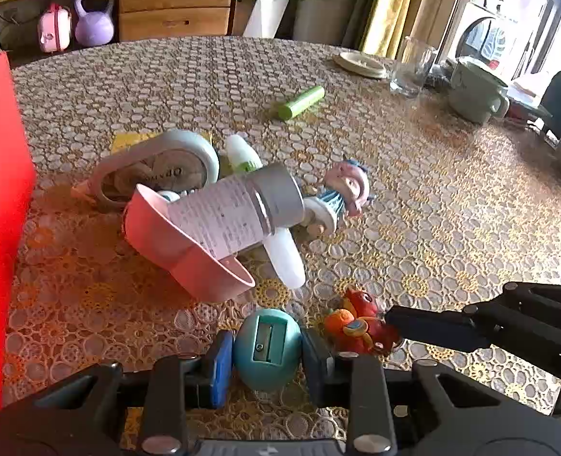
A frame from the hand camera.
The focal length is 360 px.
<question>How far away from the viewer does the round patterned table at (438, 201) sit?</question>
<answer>300 millimetres.</answer>
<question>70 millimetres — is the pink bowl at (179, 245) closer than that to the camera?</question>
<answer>No.</answer>
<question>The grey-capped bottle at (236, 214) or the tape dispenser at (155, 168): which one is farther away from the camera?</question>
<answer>The tape dispenser.</answer>
